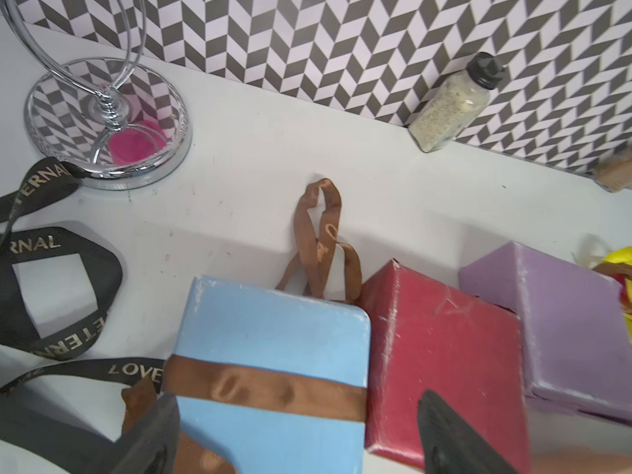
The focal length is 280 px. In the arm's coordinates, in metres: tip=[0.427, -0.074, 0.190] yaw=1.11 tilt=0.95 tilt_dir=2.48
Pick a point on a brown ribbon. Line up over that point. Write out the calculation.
Brown ribbon: at (236, 384)
Going straight down, the gripper lands at: (233, 385)
Error right in the picture ≈ 0.001 m
Error up in the picture ≈ 0.000 m
Picture right, in the arm's axes = (cos(yaw), sin(yaw)) = (cos(1.11), sin(1.11)) = (0.445, 0.896)
Picture up, in the arm's axes = (-sin(yaw), cos(yaw)) = (-0.896, 0.445)
Move = error right · picture right + error up · picture up = 0.001 · (0.445, 0.896) + 0.000 · (-0.896, 0.445) = (0.000, 0.001) m
Goal = tip + move = (0.427, -0.074) + (0.000, 0.001) = (0.427, -0.073) m
Distance to move = √(0.000² + 0.001²) = 0.001 m
Lined up before the move (within 0.02 m)? 0.001 < 0.02, so yes
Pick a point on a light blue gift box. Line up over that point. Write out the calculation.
Light blue gift box: at (244, 324)
Going straight down, the gripper lands at: (233, 385)
Error right in the picture ≈ 0.005 m
Error up in the picture ≈ 0.035 m
Picture right, in the arm's axes = (cos(yaw), sin(yaw)) = (cos(1.11), sin(1.11)) = (0.445, 0.896)
Picture up, in the arm's axes = (-sin(yaw), cos(yaw)) = (-0.896, 0.445)
Move = error right · picture right + error up · picture up = 0.005 · (0.445, 0.896) + 0.035 · (-0.896, 0.445) = (-0.029, 0.020) m
Goal = tip + move = (0.427, -0.074) + (-0.029, 0.020) = (0.398, -0.054) m
Distance to move = √((-0.029)² + 0.020²) = 0.035 m
Lined up before the move (within 0.02 m)? 0.035 ≥ 0.02, so no
